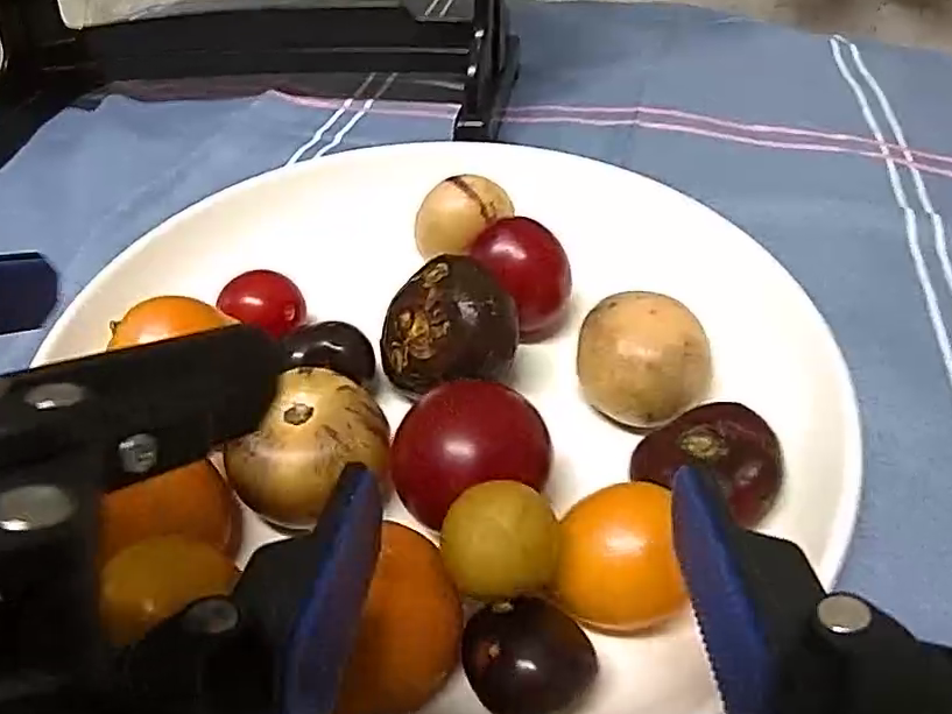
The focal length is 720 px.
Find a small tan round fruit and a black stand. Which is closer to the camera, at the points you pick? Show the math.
Small tan round fruit: at (647, 363), depth ≈ 20.5 cm
Black stand: at (368, 33), depth ≈ 38.4 cm
Compare the depths: 20.5 < 38.4
Closer: small tan round fruit
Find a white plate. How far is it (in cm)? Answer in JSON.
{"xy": [330, 223], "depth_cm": 28.3}
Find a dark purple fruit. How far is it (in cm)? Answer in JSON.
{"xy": [530, 664], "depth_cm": 13.2}
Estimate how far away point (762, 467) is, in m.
0.174
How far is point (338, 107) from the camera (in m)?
0.413
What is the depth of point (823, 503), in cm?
16.6
